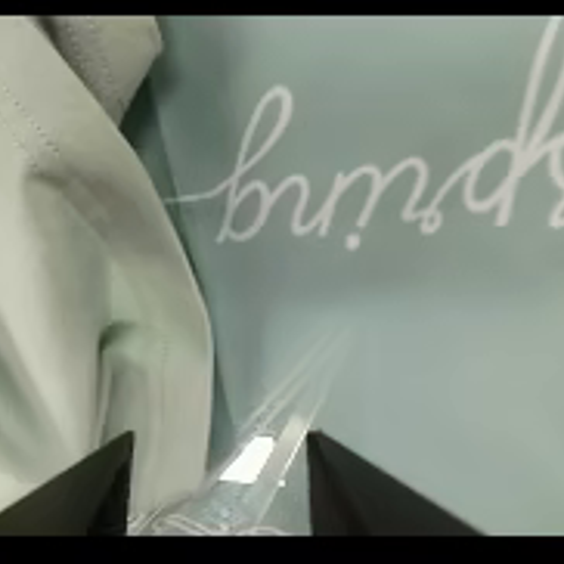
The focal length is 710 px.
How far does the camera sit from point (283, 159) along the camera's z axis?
189 mm

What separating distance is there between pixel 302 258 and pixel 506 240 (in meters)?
0.052

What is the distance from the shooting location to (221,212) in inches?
7.93

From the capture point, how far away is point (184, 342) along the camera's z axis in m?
0.209

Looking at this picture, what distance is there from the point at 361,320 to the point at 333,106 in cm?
5.7

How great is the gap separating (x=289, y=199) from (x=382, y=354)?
4.9 centimetres

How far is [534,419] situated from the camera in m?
0.185

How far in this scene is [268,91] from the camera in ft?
0.604

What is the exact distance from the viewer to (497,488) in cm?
19.5

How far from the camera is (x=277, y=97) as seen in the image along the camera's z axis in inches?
7.24

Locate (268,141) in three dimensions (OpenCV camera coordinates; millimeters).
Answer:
(-4, -37, 189)

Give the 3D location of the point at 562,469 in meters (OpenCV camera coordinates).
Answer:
(0.071, 0.048, 0.187)

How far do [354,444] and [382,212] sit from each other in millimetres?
69

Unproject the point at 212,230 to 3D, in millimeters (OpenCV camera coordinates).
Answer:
(-20, -15, 204)

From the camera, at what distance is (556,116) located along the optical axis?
0.523 feet

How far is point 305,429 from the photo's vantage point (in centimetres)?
21.3

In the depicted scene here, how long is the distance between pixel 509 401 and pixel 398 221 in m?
0.054

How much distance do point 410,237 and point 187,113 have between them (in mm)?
69
